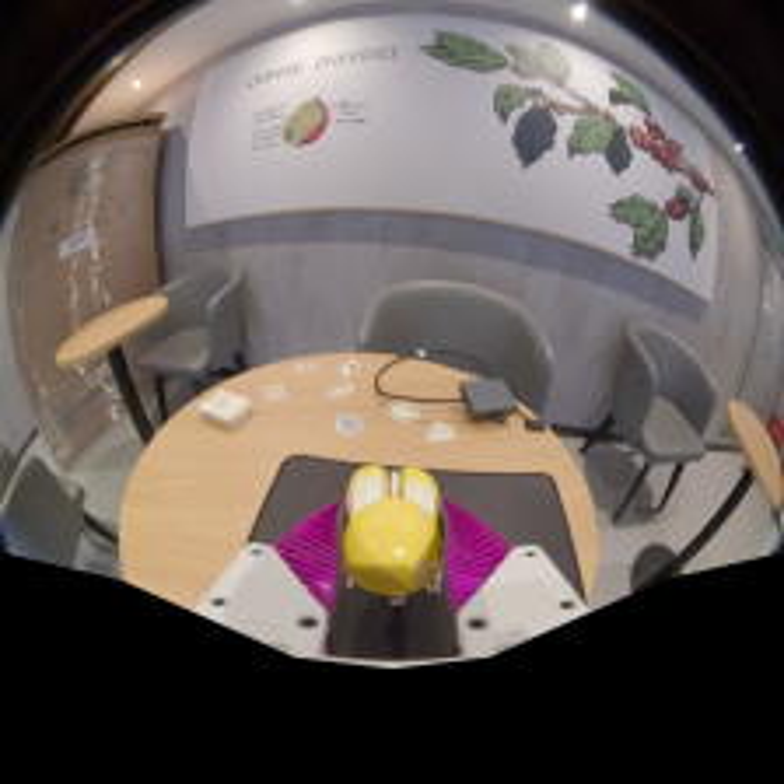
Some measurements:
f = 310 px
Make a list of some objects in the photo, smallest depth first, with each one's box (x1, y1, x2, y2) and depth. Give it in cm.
1. round wooden table: [119, 354, 598, 609], 26.0 cm
2. black mouse pad: [248, 455, 584, 658], 27.2 cm
3. white small box: [200, 388, 252, 430], 35.8 cm
4. sticker: [427, 424, 455, 441], 37.2 cm
5. sticker: [336, 413, 360, 434], 37.6 cm
6. black external drive: [458, 378, 518, 420], 38.9 cm
7. sticker: [388, 402, 420, 424], 40.6 cm
8. sticker: [259, 385, 287, 402], 42.1 cm
9. sticker: [322, 382, 354, 399], 43.8 cm
10. gray chair: [360, 280, 553, 413], 107.7 cm
11. gray chair: [133, 266, 248, 420], 139.6 cm

